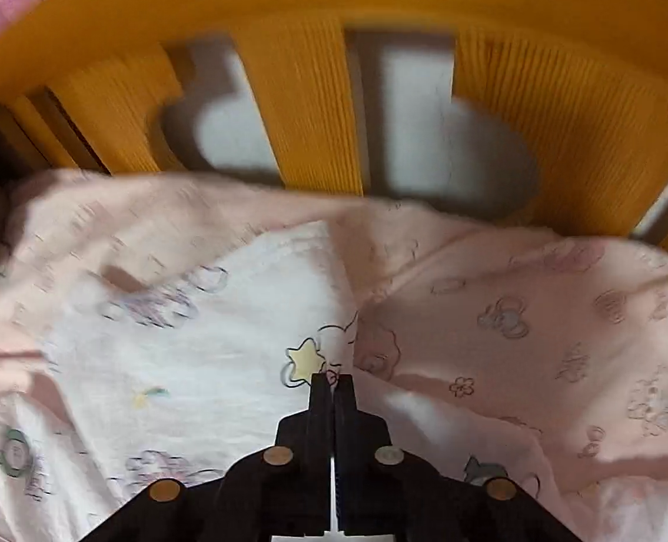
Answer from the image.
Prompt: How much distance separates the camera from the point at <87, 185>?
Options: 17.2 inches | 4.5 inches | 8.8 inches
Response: 8.8 inches

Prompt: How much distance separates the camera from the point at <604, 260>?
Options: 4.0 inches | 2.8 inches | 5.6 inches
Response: 5.6 inches

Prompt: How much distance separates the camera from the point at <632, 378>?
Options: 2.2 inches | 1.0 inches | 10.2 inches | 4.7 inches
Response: 4.7 inches

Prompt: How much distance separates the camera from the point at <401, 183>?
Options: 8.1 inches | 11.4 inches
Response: 8.1 inches

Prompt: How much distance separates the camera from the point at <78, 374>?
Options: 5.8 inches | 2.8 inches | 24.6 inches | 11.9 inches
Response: 5.8 inches

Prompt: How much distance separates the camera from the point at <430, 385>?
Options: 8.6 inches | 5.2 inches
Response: 5.2 inches

